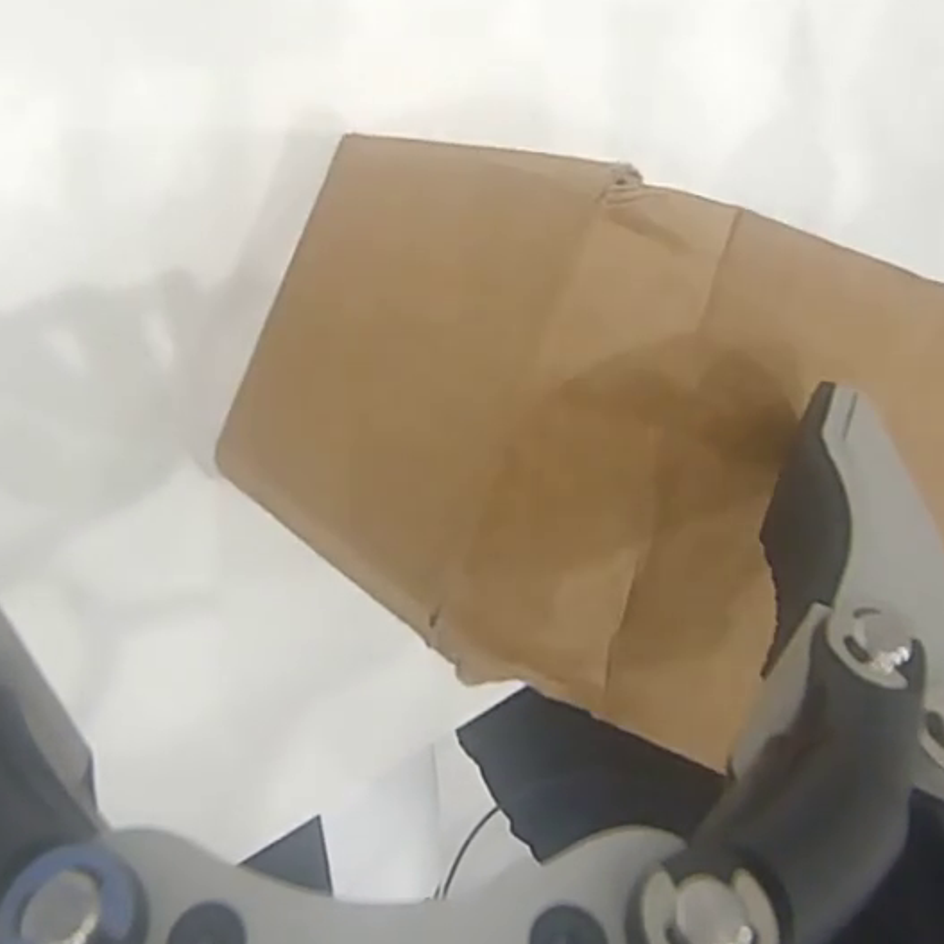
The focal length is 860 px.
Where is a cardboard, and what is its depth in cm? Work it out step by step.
Pixel: (529, 389)
Edges: (568, 699), (750, 214)
Apparent size = sqrt((750 - 568)^2 + (699 - 214)^2) = 518 px
Real size: about 8.3 cm
Depth = focal length * real size / apparent size = 860 * 8.3 / 518 = 13.8 cm
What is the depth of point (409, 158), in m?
0.17
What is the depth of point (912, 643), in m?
0.08
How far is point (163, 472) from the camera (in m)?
0.18
